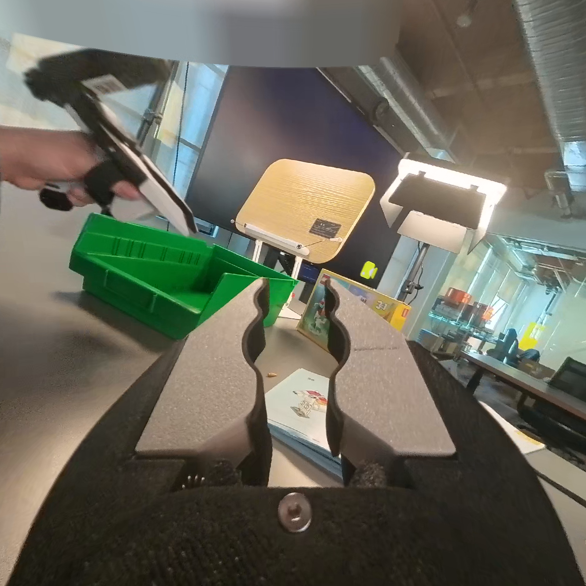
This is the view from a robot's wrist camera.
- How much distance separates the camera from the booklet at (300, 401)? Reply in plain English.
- In this image, the depth of the booklet at (300, 401) is roughly 31.4 centimeters.
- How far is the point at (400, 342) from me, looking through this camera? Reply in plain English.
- The estimated depth of the point at (400, 342) from the camera is 9.2 centimeters.
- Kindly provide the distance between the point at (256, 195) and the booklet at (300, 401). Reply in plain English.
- As the crow flies, the point at (256, 195) to the booklet at (300, 401) is 65.2 centimeters.
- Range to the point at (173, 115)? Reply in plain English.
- The point at (173, 115) is at a depth of 260.3 centimeters.
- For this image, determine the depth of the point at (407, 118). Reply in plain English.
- The distance from the camera to the point at (407, 118) is 326.9 centimeters.
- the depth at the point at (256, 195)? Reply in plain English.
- From the viewpoint of this photo, the point at (256, 195) is 83.0 centimeters away.
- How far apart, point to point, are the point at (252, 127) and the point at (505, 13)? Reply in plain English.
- The point at (505, 13) lies at a distance from the point at (252, 127) of about 258.6 centimeters.
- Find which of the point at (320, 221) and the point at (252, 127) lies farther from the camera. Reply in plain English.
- Of the two, the point at (320, 221) and the point at (252, 127), the farther is the point at (252, 127).
